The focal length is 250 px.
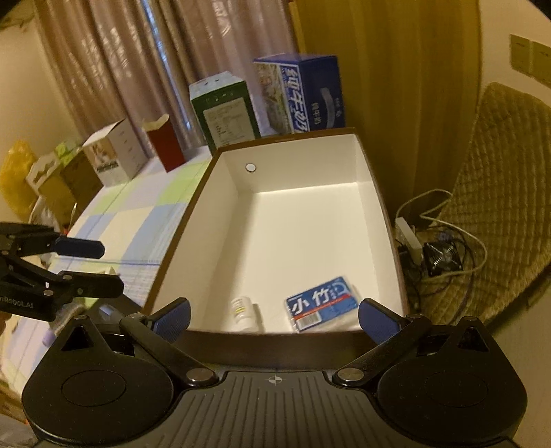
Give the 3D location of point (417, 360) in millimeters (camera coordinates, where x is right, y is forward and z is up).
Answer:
(39, 57, -33)

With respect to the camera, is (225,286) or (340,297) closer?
(340,297)

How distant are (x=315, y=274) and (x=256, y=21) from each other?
1.406 m

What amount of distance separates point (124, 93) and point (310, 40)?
1443 mm

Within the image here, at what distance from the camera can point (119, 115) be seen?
4.588ft

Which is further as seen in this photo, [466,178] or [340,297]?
[466,178]

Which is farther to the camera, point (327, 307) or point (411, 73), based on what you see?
point (411, 73)

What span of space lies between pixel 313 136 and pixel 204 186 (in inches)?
7.80

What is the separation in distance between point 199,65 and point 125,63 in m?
0.522

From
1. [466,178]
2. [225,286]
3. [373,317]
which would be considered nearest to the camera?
[373,317]

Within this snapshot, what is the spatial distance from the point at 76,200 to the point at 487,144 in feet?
5.674

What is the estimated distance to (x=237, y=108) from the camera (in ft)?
1.674

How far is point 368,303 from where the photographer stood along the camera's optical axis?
11.7 centimetres

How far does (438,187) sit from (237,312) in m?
0.788

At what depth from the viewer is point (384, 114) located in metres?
0.599

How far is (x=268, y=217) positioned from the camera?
45.6 cm

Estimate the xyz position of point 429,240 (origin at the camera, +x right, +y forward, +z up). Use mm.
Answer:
(488, 710, -4)

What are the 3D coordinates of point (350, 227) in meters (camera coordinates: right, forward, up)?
(0.121, 0.399, 0.019)

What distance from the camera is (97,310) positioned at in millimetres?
334

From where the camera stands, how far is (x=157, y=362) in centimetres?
6.3

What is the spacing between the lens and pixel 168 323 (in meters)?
0.099

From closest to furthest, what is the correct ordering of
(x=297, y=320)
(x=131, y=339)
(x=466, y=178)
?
(x=131, y=339), (x=297, y=320), (x=466, y=178)

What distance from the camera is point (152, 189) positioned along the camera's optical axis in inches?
25.56
